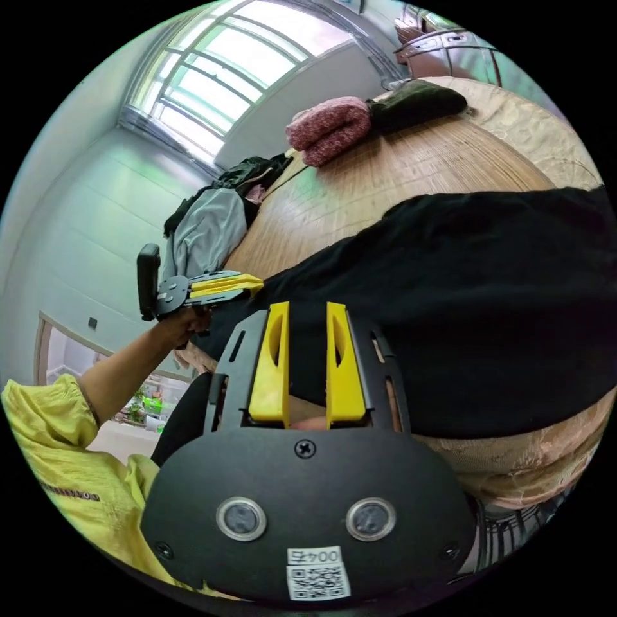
Judging from the image, how far is the spot at (338,403) from the spot at (391,295)? In inches, please. Round it. Digits only.
=> 6
Which lies at the greater depth: the spot at (164,312) or the spot at (391,295)?
=> spot at (164,312)
Based on this photo, what's the distance between the spot at (242,357) and the spot at (387,267)? In inches, please. Round it. Digits only.
=> 8
please estimate depth for the spot at (163,310)
In inches, please. Round it. Digits only.
=> 9
